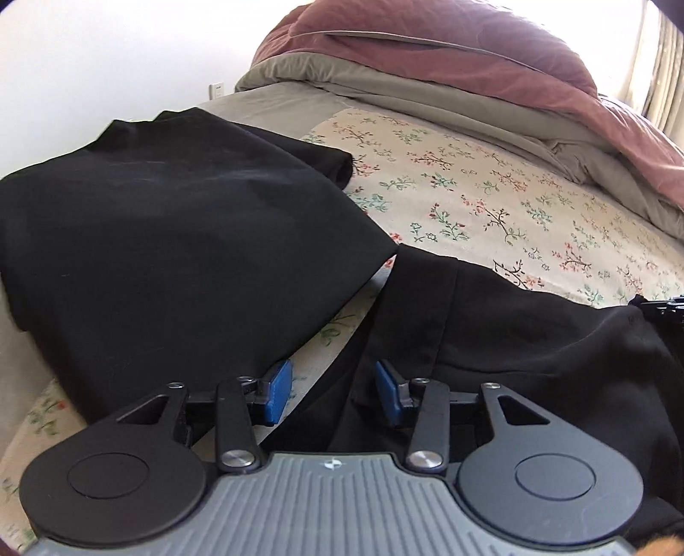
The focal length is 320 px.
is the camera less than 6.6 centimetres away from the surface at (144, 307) Nope
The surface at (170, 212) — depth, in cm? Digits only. 15.8
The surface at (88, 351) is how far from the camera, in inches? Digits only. 4.1
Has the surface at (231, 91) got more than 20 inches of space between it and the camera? Yep
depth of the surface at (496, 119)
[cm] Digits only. 46.8
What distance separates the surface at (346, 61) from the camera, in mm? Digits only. 545
